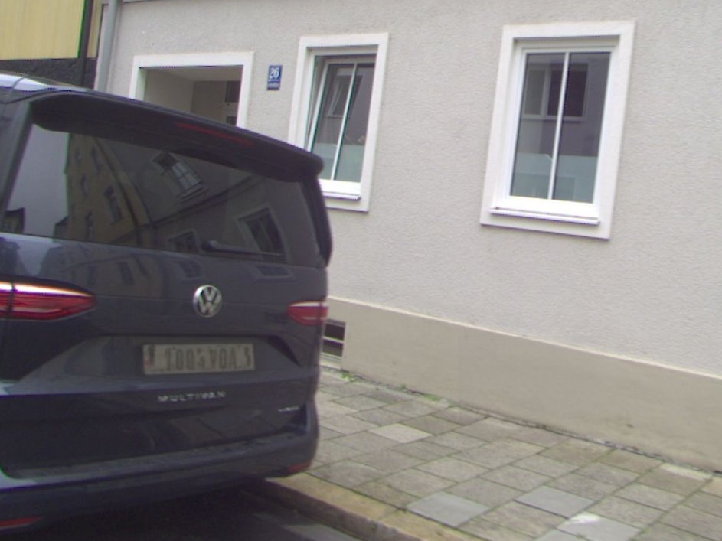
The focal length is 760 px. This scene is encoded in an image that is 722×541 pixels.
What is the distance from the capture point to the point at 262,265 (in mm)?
3507

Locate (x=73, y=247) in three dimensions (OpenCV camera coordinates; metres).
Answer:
(-0.98, -0.08, 2.88)

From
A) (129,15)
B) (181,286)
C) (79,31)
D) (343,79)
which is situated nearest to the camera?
(181,286)

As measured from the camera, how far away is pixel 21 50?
11278 mm

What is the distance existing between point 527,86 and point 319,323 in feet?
10.2

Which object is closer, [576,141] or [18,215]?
[18,215]

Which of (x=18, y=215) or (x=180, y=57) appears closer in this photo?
(x=18, y=215)

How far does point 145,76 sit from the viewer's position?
9.48m

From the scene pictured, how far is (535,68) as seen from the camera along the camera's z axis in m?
6.30

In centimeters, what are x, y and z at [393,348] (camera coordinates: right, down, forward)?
(30, 66, 672)

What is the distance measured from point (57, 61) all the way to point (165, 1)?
7.28 feet

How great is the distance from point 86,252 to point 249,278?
68 cm

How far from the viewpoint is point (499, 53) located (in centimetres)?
611

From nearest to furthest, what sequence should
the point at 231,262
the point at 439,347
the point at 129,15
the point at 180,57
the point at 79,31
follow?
the point at 231,262, the point at 439,347, the point at 180,57, the point at 129,15, the point at 79,31

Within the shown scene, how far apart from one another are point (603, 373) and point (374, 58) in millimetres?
3755

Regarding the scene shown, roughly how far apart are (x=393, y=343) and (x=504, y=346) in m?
1.13

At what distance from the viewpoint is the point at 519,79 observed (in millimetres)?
5996

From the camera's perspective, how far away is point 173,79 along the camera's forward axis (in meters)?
9.77

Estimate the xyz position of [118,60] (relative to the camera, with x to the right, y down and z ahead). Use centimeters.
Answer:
(-286, -245, 973)

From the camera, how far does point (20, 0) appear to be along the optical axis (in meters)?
11.4

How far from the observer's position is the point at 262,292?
340 cm

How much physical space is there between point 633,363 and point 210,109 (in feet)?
23.4

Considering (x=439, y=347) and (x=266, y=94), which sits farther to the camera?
(x=266, y=94)
